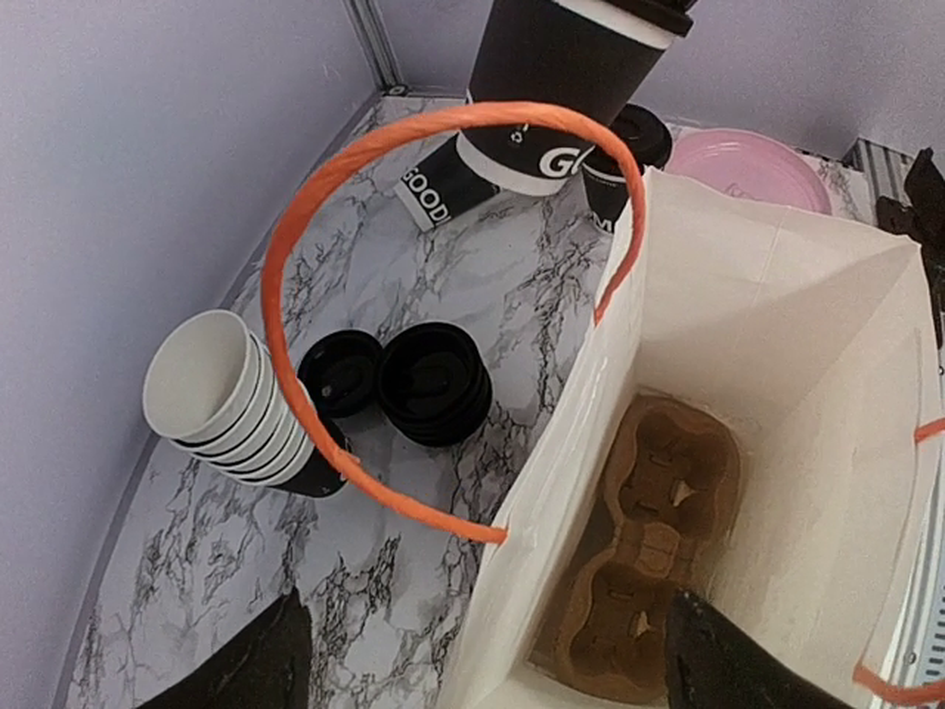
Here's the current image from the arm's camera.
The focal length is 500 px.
displacement to the white paper bag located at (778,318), fingertip origin, gripper axes
Use centimeters. -> Right by 14.0 cm, then up by 2.0 cm, then forward by 13.7 cm
how far left or right do the fingers have to go to be in line with the brown pulp cup carrier
Use centimeters. -> Right by 14.4 cm
Tell me the sideways distance I'd have to cover to line up with the smaller black lid located at (340,365). Use centimeters. -> Left by 14.1 cm
find the forward offset of the smaller black lid located at (340,365) from the fingertips along the gripper's axis
Use centimeters. -> ~37.2 cm
